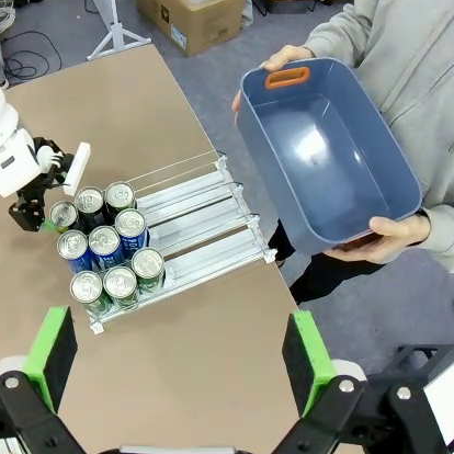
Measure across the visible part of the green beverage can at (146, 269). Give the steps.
Actual span ~ 4.7 cm
Endpoints: (136, 273), (164, 264)
Apparent span = sqrt((164 - 136)**2 + (273 - 264)**2) = 29 px
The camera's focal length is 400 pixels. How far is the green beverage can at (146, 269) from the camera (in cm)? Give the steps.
Depth = focal length * actual span / apparent span = 400 * 4.7 / 29 = 64.8 cm
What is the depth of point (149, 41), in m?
2.195
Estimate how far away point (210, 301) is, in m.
0.735
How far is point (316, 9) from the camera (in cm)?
239.6
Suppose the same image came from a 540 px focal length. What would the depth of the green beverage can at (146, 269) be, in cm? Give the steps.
Depth = focal length * actual span / apparent span = 540 * 4.7 / 29 = 87.5 cm
